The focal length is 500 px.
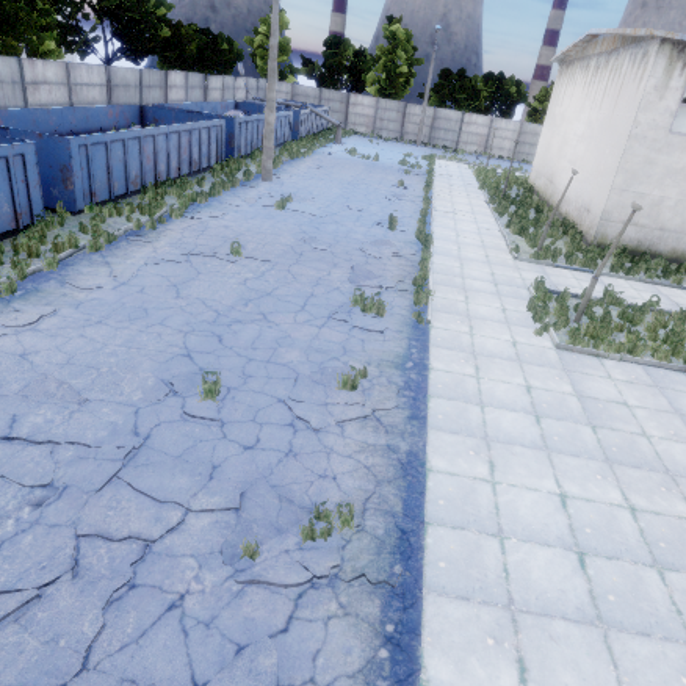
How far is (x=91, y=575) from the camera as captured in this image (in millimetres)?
5426

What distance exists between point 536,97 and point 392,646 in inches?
2292

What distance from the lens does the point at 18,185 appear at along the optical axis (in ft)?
43.3

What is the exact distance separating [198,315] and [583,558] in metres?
8.34

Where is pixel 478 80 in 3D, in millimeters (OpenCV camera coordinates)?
(14853, -28670, 52559)

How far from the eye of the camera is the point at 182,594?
5372mm

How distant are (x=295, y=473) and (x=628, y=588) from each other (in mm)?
4385

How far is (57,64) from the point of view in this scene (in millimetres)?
23070

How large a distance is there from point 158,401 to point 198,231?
9160 millimetres

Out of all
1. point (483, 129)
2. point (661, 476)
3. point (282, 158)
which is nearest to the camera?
point (661, 476)

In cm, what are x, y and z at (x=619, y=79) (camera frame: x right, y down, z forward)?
(1192, -1138, 2031)

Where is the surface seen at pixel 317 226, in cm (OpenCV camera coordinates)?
(-89, -429, 1821)

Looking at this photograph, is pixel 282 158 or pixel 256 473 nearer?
pixel 256 473

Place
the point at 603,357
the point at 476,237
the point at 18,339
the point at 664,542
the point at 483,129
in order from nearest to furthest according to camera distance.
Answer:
the point at 664,542 → the point at 18,339 → the point at 603,357 → the point at 476,237 → the point at 483,129

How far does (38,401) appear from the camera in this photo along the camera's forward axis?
7.83 metres

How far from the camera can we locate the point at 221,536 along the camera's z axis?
603cm

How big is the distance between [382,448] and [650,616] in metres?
3.87

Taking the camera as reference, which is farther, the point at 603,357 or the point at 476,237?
the point at 476,237

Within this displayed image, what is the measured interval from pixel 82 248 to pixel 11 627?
34.4 ft

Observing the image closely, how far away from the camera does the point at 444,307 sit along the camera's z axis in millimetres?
12892

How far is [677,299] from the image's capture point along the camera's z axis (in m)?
15.8

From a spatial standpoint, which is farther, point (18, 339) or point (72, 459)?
point (18, 339)

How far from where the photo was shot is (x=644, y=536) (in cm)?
666
